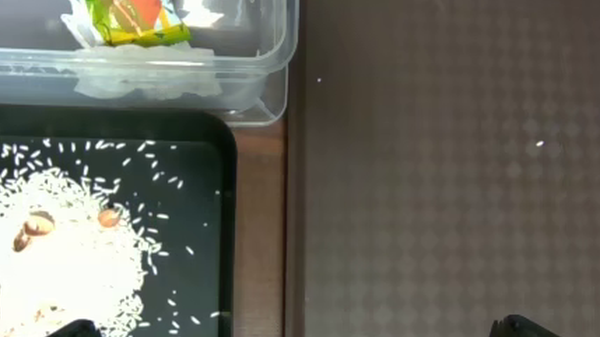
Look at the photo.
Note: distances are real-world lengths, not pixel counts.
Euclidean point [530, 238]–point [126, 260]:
11.4 in.
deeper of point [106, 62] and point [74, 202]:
Point [74, 202].
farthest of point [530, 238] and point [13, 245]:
Point [530, 238].
